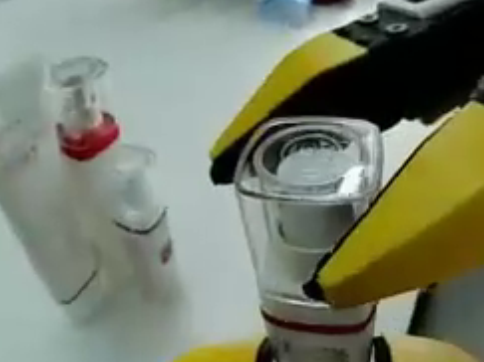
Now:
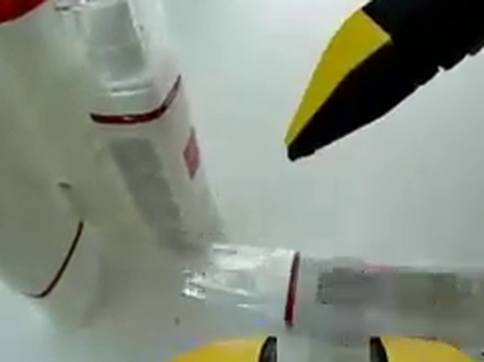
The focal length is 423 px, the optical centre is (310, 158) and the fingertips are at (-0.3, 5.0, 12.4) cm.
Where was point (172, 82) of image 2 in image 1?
[159, 214]
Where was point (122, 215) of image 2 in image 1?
[123, 269]
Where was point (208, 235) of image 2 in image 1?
[173, 295]
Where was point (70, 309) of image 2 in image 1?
[76, 314]
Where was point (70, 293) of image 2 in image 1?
[80, 305]
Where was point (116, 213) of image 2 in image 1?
[120, 267]
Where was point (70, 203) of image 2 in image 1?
[94, 256]
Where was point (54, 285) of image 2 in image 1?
[75, 298]
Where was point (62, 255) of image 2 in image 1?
[83, 282]
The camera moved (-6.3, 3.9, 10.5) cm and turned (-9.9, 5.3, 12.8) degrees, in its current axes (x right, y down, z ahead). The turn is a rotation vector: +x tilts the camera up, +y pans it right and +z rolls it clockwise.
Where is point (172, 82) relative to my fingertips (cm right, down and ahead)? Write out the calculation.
Same point in image 1: (159, 214)
Lens distortion: too large to triangulate
Estimated depth ≈ 13.3 cm
Right of the camera ≈ -4.6 cm
Down from the camera ≈ -2.5 cm
From the fingertips = (right, down, depth) - fingertips = (-4.6, -2.5, 13.3) - (-0.3, 5.0, 12.4) = (-4.3, -7.5, 0.9) cm
Between the fingers? no
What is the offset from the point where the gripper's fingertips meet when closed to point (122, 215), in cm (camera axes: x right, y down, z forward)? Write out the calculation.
Same point in image 1: (123, 269)
Lens distortion: too large to triangulate
Estimated depth ≈ 17.1 cm
Right of the camera ≈ -8.2 cm
Down from the camera ≈ 2.5 cm
From the fingertips = (right, down, depth) - fingertips = (-8.2, 2.5, 17.1) - (-0.3, 5.0, 12.4) = (-7.9, -2.5, 4.7) cm
Between the fingers? no
